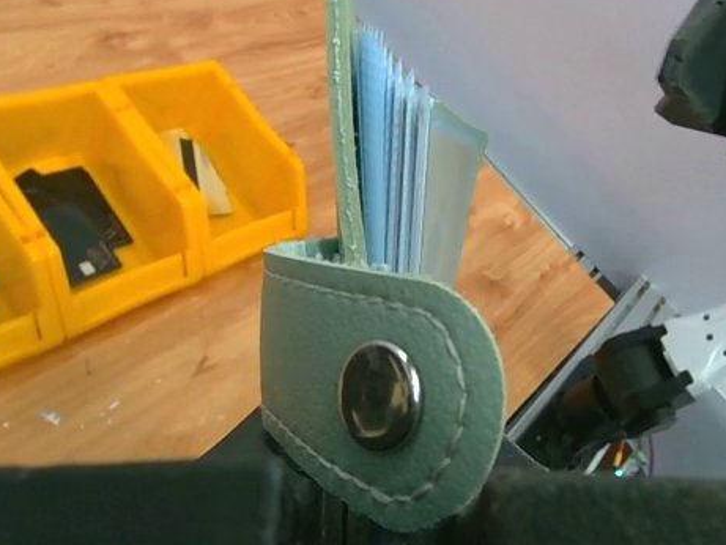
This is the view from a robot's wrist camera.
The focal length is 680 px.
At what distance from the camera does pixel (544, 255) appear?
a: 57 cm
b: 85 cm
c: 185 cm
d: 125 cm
b
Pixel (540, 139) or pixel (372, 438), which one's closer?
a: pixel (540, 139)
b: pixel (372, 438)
b
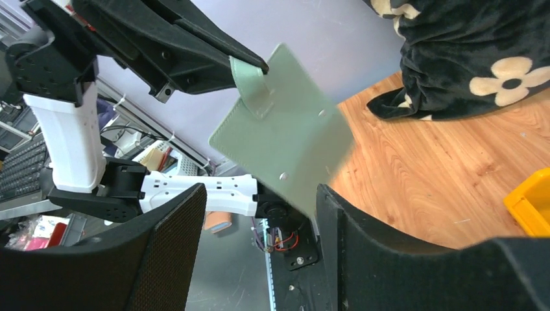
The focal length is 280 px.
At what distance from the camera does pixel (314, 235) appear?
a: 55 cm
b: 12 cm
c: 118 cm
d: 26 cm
a
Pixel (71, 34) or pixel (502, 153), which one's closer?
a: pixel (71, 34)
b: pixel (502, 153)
a
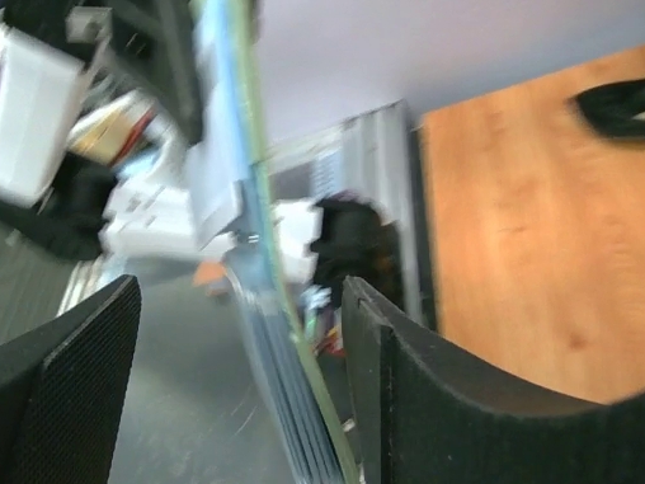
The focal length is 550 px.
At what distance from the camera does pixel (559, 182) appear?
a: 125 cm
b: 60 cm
b
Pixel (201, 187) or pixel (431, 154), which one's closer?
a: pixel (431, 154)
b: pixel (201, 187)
b
